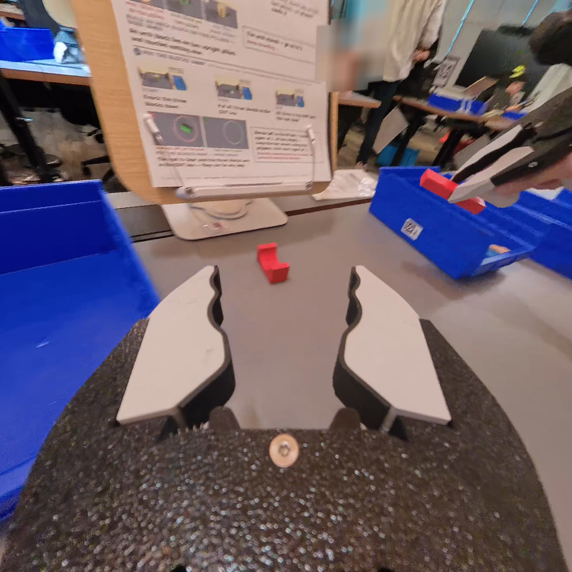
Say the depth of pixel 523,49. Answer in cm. Close to 406.6 cm.
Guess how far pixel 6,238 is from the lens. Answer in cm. Depth: 28.2 cm.
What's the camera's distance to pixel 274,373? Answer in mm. 273 mm or so.
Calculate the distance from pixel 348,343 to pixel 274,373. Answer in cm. It comes to 21.4 cm.
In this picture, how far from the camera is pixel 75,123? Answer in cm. Approximately 152.4 cm.
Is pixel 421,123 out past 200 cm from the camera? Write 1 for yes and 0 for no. 1
